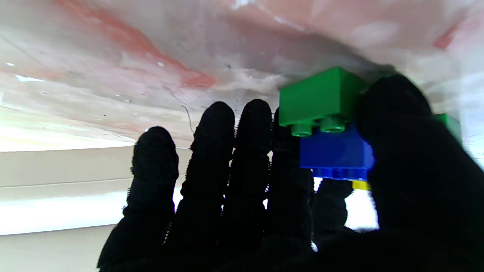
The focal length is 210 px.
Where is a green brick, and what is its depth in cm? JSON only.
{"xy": [318, 100], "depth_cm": 8.3}
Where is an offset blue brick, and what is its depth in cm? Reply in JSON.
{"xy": [337, 153], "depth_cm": 9.0}
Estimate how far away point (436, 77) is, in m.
0.084
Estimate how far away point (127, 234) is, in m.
0.087
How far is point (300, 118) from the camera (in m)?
0.090
